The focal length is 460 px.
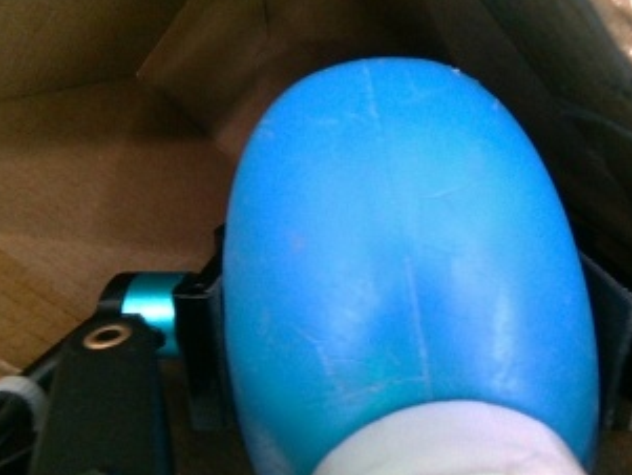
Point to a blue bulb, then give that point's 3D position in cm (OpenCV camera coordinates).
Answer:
(402, 267), at (1.3, 0.5, 6.9)

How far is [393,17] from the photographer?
16.9cm

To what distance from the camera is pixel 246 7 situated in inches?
7.75

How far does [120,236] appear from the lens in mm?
116

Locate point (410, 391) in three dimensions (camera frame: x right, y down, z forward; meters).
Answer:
(0.014, 0.022, 0.065)

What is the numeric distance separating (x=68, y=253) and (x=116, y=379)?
0.045 metres

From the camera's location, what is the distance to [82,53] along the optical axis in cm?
14.3

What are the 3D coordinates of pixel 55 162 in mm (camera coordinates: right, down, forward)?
(-64, -19, 119)

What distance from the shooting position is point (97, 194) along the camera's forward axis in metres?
0.122

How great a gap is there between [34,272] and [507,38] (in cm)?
9.8

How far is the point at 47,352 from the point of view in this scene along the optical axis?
2.72 inches

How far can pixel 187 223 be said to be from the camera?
144 mm

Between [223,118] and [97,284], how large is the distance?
137 mm

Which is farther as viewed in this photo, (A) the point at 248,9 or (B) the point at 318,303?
(A) the point at 248,9

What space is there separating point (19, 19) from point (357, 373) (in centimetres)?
10.3

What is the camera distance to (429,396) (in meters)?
0.065

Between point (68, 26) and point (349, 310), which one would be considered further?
point (68, 26)

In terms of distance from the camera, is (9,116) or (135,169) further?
(135,169)
